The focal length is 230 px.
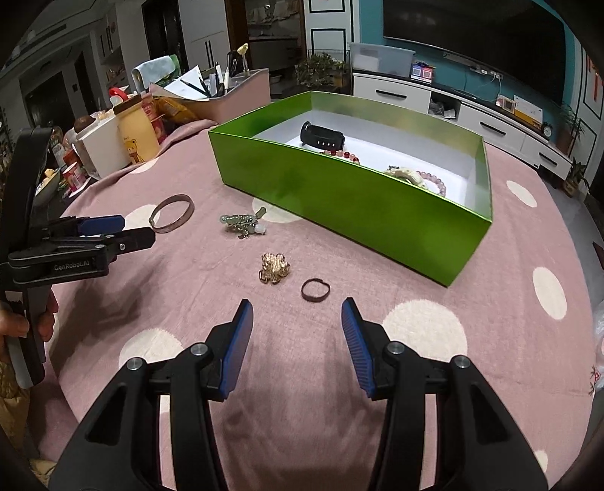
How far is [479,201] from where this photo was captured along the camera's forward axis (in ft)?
0.497

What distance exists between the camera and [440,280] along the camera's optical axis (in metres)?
0.162

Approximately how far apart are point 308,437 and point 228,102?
0.560 metres

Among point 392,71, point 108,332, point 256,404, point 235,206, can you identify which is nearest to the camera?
point 256,404

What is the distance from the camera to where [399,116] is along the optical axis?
0.269 m

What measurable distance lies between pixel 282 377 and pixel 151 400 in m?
0.090

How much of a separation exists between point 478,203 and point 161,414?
0.296 meters

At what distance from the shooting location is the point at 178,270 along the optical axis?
193 millimetres

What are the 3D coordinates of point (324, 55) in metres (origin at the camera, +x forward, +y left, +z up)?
(1.450, -0.219, 1.586)

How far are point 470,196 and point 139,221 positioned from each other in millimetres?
395

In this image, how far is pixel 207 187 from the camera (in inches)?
10.93

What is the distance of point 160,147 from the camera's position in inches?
15.46

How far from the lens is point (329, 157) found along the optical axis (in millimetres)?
156

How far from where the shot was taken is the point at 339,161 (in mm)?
152

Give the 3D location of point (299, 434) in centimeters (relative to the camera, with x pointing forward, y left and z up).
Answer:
(10.5, -0.1, -11.3)

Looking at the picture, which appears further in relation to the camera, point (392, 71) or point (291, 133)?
point (392, 71)

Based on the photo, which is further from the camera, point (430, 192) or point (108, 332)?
point (108, 332)

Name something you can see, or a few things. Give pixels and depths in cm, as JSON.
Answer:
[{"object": "black watch", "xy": [322, 138], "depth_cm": 29.1}, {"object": "open green box", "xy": [340, 196], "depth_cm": 17.5}]
